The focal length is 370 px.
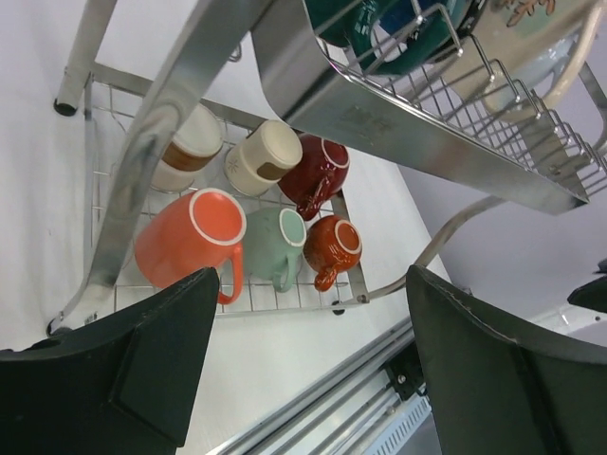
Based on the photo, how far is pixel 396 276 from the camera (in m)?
0.741

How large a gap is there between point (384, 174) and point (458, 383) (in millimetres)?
795

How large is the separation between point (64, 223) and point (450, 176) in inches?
15.01

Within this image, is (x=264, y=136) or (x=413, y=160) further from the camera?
(x=264, y=136)

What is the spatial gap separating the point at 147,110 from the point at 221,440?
1.215 feet

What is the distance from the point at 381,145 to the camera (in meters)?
0.165

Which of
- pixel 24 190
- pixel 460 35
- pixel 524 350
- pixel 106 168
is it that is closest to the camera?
pixel 524 350

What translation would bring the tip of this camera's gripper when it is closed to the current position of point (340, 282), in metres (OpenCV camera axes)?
(0.051, 0.070, 0.465)

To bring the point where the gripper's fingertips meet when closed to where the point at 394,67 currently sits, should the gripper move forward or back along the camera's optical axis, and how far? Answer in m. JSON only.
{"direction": "forward", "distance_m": 0.020}

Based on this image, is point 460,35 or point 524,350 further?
point 460,35

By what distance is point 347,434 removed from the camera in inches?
20.34

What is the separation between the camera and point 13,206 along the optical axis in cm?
36.2

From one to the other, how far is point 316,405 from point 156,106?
450 mm

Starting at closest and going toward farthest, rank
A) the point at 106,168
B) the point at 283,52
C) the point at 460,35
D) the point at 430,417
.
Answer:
the point at 283,52 → the point at 460,35 → the point at 106,168 → the point at 430,417

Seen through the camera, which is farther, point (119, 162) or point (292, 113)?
point (119, 162)

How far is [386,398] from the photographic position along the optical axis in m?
0.591

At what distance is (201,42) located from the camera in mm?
148

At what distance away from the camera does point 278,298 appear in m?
0.523

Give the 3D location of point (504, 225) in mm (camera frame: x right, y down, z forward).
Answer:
(440, -7, 828)

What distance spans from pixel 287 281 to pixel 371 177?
45.1 centimetres

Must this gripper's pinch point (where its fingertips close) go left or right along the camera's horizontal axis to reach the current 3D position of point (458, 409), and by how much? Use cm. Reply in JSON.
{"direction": "right", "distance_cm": 3.8}

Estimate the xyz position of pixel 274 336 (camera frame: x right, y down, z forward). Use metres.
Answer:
(-0.046, 0.148, 0.502)

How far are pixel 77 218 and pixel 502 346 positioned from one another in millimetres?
433

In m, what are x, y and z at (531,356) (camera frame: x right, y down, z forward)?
(0.039, 0.022, 0.064)

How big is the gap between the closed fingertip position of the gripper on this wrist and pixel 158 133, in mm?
112

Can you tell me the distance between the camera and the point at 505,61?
27.4cm

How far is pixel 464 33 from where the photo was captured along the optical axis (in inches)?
9.03
